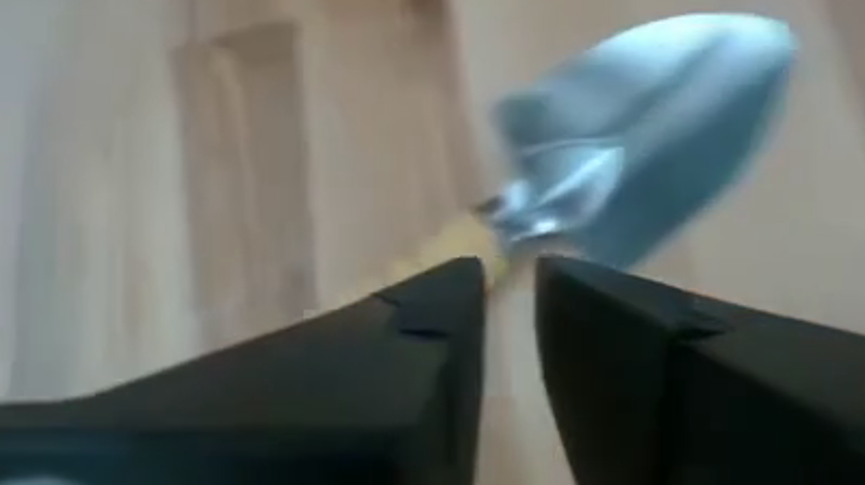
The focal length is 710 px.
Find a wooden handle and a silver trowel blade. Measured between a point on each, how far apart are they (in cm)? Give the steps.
Wooden handle: pixel (465, 239), depth ≈ 16.6 cm
Silver trowel blade: pixel (631, 133), depth ≈ 16.4 cm
Difference across the image ≈ 4.6 cm
Depth difference = 16.6 - 16.4 = 0.2 cm
Distance = √(difference across the image² + depth difference²) = √(4.6² + 0.2²) = 4.6 cm
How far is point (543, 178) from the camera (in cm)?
16.6
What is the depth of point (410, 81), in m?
0.18
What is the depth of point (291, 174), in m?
0.18
